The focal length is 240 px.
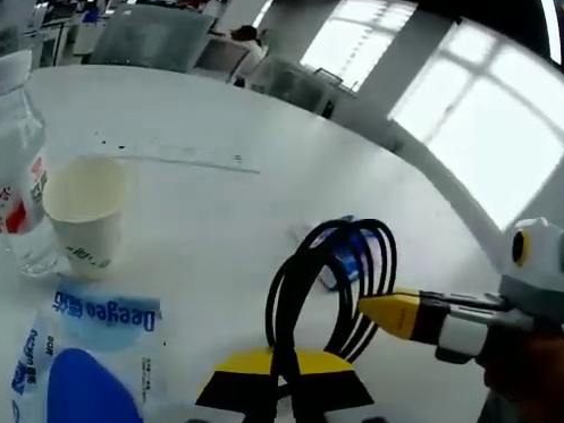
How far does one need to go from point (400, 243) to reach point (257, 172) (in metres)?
0.319

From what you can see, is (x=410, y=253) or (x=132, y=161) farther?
(x=410, y=253)

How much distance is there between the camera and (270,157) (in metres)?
0.473

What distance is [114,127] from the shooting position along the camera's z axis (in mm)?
330

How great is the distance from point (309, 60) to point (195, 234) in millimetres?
4624

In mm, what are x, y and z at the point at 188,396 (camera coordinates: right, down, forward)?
(-73, 135, 131)

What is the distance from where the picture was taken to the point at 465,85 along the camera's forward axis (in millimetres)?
1703

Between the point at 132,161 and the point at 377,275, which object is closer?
the point at 132,161

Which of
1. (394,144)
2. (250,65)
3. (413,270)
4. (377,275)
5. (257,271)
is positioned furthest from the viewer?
(394,144)

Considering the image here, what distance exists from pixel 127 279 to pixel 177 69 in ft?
3.101

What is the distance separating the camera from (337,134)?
2.875 feet

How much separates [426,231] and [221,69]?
1.936m

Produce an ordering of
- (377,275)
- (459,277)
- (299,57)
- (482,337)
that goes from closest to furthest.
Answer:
(482,337)
(377,275)
(459,277)
(299,57)

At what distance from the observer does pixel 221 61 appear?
1.683 m

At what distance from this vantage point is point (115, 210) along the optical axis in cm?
13.6

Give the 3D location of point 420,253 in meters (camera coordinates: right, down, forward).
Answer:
(0.311, 0.089, 0.473)

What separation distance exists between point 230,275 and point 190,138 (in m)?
0.277

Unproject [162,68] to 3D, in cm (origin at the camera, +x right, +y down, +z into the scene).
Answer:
(-49.3, -60.0, 77.8)

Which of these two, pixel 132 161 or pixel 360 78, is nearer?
pixel 132 161

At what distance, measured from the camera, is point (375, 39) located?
2.674m

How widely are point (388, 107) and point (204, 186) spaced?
2931 millimetres

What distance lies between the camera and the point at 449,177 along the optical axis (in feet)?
6.209

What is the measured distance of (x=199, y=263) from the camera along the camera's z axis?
0.750 feet
